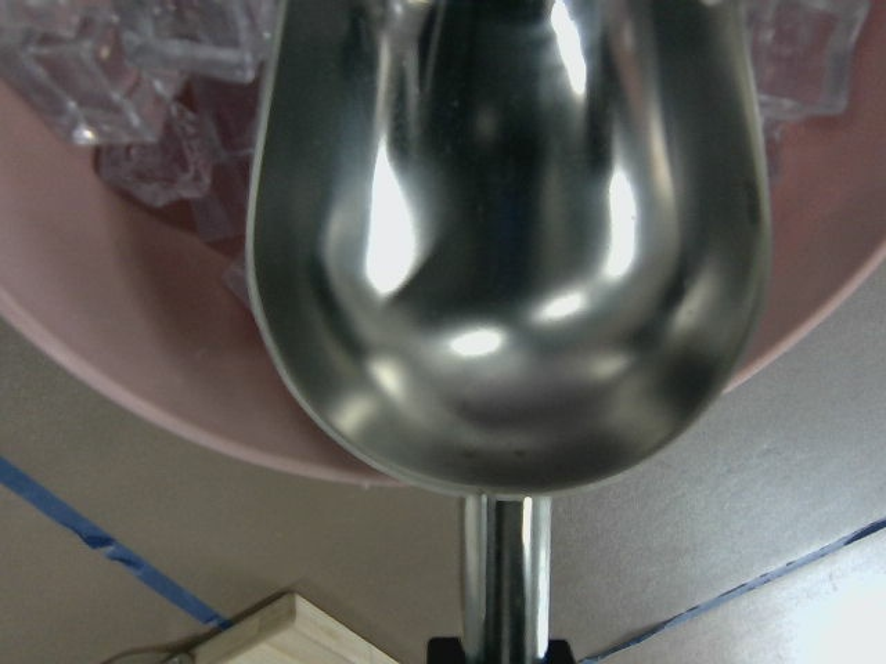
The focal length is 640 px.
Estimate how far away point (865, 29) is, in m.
0.143
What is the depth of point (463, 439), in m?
0.115
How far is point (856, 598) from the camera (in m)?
0.450
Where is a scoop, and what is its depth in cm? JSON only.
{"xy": [508, 222], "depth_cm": 11.8}
